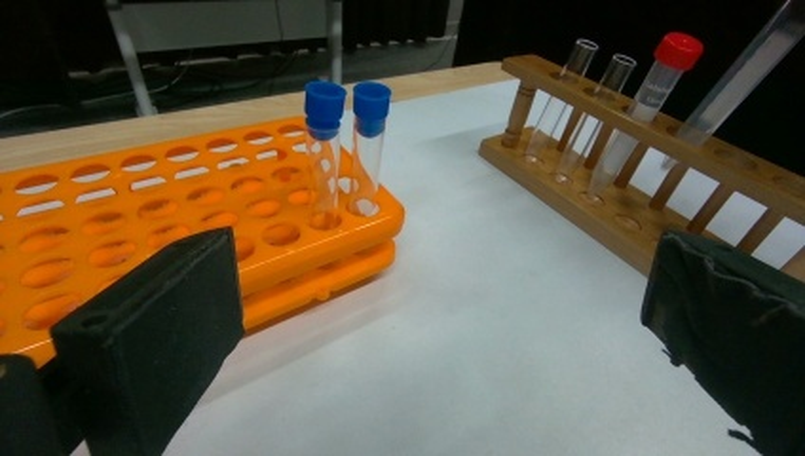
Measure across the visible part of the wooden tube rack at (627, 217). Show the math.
Actual span ≈ 9.1 cm
Edges: (606, 245), (665, 116)
Span in the image = √((665 − 606)² + (245 − 116)²) = 142 px
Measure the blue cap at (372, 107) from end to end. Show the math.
Actual span ≈ 2.3 cm
Edges: (372, 82), (372, 135)
Span in the image = 135 − 82 = 53 px
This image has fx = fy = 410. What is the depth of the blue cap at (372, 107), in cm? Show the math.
Depth = focal length × actual span ÷ span in the image = 410 × 2.3 ÷ 53 = 17.8 cm
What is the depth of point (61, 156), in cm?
33.0
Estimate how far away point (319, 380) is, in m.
0.19
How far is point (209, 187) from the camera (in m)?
0.22
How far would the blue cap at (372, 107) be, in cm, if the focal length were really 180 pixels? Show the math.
Depth = focal length × actual span ÷ span in the image = 180 × 2.3 ÷ 53 = 7.8 cm
